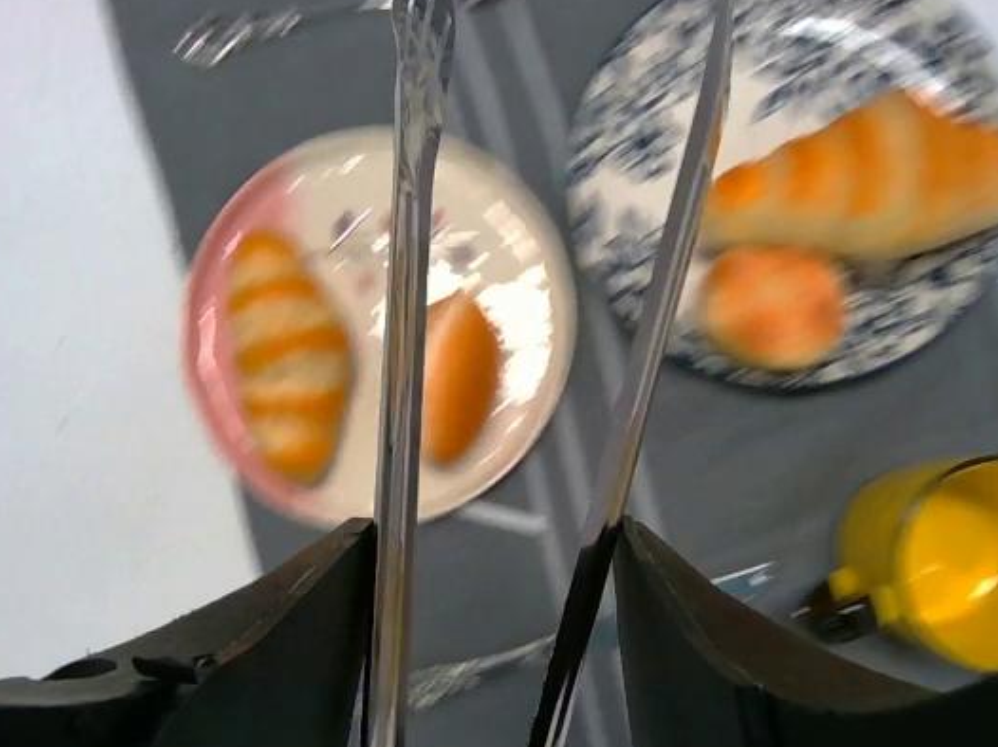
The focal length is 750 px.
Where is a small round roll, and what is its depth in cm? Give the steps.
Location: (776, 302)
Edges: (697, 309), (845, 309)
Size in the image = 845 - 697 = 148 px
Actual size ≈ 6.7 cm
Distance from the camera = focal length × actual size / size in the image = 750 × 6.7 / 148 = 34.0 cm
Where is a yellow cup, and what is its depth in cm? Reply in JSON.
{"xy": [983, 565], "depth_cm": 36.6}
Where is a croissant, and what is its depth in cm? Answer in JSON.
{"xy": [877, 167], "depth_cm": 31.4}
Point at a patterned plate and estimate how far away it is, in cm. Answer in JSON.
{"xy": [830, 63], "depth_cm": 37.7}
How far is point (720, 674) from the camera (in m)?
0.073
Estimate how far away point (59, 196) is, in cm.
42.5
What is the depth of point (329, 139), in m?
0.397
